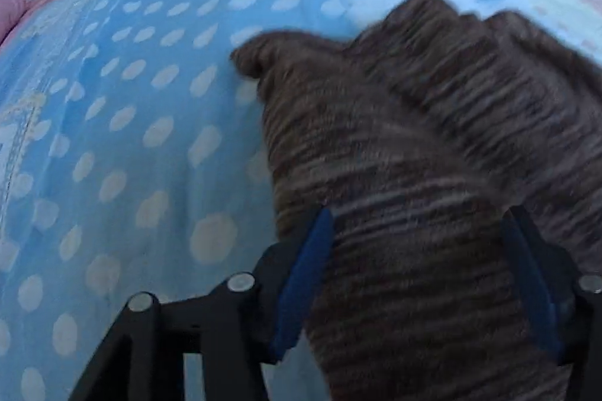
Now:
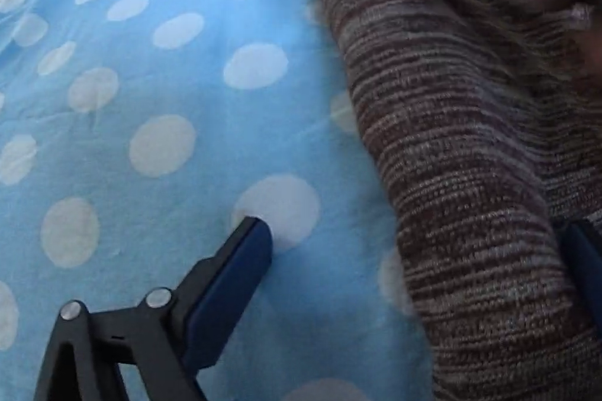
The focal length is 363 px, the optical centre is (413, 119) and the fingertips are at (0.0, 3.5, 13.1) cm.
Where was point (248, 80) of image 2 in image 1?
[209, 253]
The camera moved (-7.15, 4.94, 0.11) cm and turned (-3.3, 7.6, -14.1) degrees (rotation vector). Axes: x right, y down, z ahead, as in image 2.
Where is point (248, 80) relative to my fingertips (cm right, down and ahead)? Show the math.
In image 1: (209, 253)
Lens distortion: too large to triangulate
Estimated depth ≈ 14.8 cm
Right of the camera ≈ -7.3 cm
Down from the camera ≈ -1.8 cm
Offset = (right, down, depth) − fingertips = (-7.3, -1.8, 14.8) − (0.0, 3.5, 13.1) = (-7.3, -5.3, 1.7) cm
Would closing now pinch that exact spot? no
